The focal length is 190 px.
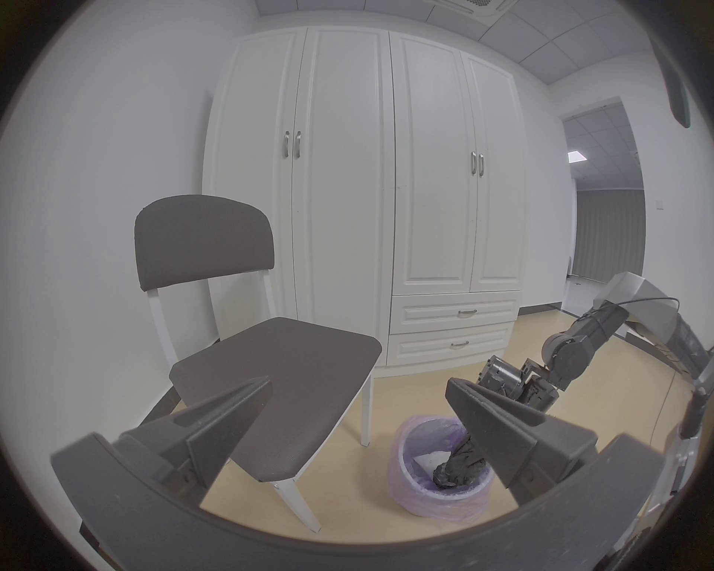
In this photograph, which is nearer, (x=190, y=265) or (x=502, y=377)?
(x=502, y=377)

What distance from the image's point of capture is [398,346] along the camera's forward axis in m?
0.881

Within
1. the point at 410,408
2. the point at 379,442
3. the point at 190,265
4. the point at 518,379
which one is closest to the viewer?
the point at 518,379

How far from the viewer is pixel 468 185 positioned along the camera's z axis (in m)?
0.722

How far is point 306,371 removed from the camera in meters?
0.344

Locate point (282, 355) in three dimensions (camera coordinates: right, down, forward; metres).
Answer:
(-0.161, 0.150, 0.390)

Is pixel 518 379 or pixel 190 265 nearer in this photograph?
pixel 518 379

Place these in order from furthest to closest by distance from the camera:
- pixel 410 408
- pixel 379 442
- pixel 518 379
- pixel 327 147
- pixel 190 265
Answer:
pixel 410 408 > pixel 327 147 > pixel 379 442 > pixel 190 265 > pixel 518 379

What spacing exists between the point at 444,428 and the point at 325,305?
603 mm

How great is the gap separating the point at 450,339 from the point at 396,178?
0.795 m

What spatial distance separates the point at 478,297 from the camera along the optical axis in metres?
0.857

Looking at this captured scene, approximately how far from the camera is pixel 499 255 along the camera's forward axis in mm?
823

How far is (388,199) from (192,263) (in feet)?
2.217

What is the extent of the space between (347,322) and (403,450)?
0.539 m

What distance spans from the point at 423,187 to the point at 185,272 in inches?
33.03

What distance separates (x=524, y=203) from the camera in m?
0.765

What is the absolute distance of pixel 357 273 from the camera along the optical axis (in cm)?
77.2

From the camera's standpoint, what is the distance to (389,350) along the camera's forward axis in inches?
34.71

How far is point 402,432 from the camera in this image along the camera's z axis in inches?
15.90

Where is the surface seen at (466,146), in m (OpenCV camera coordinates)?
(0.495, -0.628, 0.674)

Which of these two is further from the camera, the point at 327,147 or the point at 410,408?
the point at 410,408

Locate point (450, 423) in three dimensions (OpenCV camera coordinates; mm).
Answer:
(246, 361, 410)

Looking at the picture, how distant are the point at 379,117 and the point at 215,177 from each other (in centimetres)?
70.4
